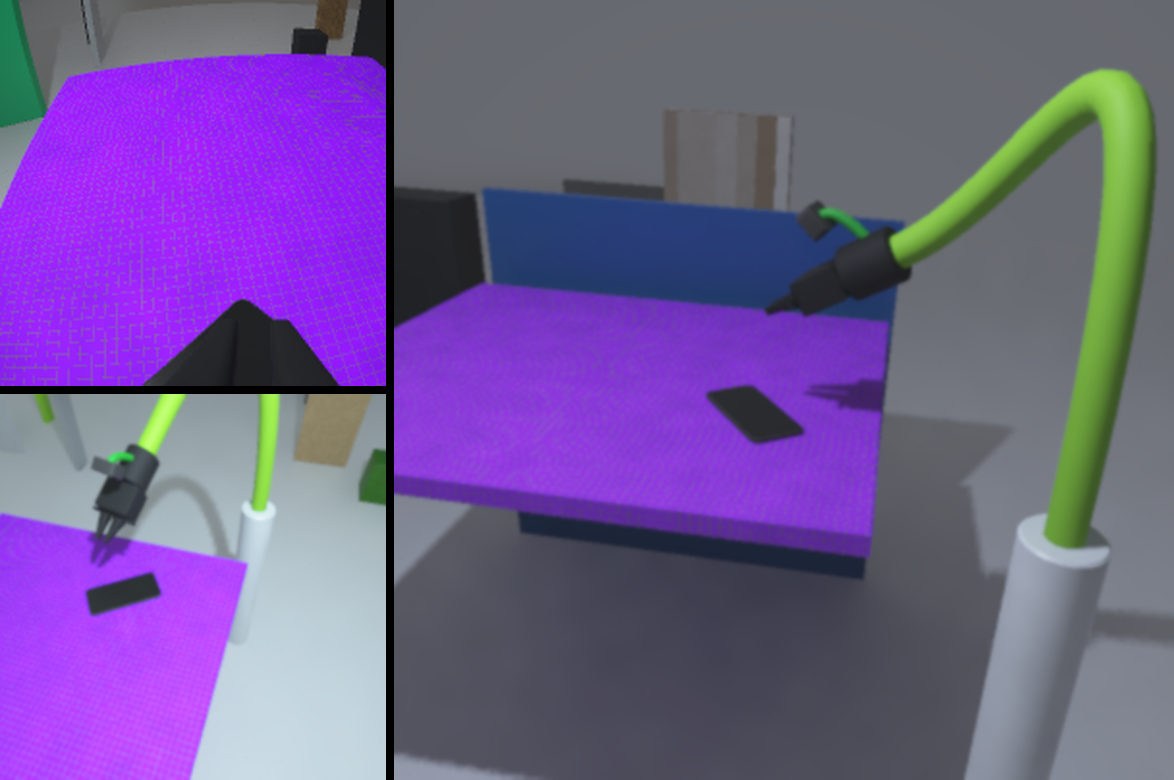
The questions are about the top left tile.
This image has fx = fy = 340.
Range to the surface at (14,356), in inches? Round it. 10 in
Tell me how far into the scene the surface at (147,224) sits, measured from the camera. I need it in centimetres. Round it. 35 cm
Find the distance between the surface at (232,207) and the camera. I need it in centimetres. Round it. 35 cm
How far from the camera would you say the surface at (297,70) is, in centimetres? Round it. 61 cm
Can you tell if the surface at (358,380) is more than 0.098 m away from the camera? Yes
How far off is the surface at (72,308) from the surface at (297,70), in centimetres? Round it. 57 cm
